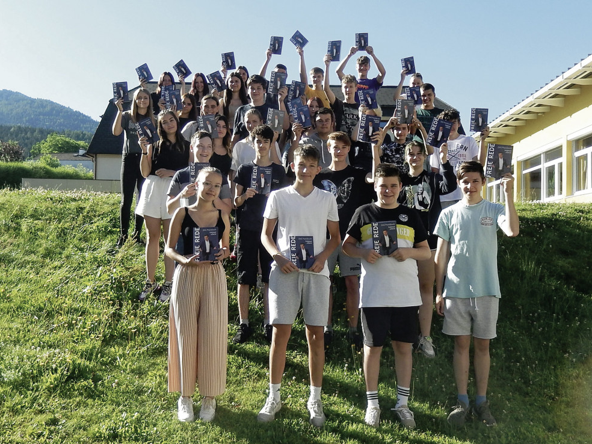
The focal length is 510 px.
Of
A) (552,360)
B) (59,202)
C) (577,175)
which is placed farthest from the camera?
(577,175)

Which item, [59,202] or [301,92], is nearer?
[301,92]

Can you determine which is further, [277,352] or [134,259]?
[134,259]

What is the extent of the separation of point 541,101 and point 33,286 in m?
14.6

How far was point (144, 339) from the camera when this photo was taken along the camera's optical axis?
5.44 m

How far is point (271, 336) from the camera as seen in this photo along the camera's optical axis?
5486 millimetres

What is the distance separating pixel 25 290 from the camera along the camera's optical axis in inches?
256

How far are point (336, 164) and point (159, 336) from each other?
2.66m

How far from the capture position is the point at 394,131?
5783 millimetres

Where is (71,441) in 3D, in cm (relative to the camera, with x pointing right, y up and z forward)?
(-170, -166, 383)

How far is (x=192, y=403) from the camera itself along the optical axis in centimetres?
414

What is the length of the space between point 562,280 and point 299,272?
4.77 metres

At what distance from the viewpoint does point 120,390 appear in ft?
14.8

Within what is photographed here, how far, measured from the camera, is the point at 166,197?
600 centimetres

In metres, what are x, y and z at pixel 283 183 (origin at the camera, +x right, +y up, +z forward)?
(-0.14, 0.41, 5.36)

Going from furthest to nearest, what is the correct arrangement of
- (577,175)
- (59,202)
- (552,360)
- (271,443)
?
(577,175) > (59,202) > (552,360) > (271,443)

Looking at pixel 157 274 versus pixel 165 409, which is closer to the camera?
pixel 165 409

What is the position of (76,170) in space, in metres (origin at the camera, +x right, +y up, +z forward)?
(-16.55, 3.87, 38.02)

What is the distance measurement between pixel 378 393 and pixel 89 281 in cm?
410

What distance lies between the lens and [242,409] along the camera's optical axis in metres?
4.30

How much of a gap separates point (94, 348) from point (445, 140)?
4273 mm

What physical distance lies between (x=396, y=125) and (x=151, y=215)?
9.92 ft

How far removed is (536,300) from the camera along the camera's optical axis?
21.6 feet
